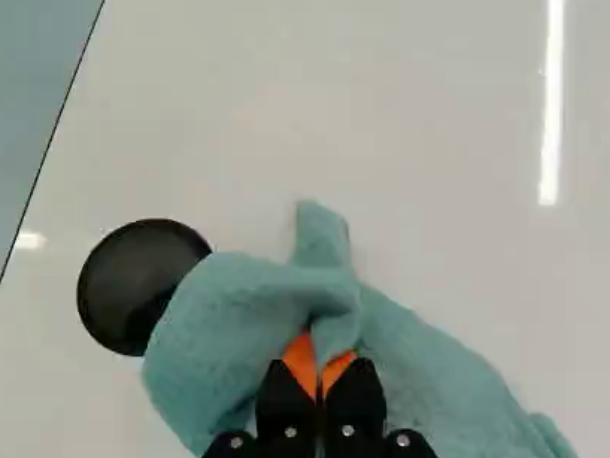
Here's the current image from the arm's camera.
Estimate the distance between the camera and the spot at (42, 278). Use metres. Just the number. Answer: 0.230
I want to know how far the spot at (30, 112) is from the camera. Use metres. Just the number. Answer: 1.296
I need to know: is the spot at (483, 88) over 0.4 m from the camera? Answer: no
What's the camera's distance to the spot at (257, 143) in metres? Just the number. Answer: 0.261
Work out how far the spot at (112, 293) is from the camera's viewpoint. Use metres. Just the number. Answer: 0.222
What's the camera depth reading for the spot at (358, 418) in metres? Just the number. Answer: 0.122
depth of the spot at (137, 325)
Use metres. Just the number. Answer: 0.214
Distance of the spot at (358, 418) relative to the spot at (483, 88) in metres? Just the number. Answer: 0.250
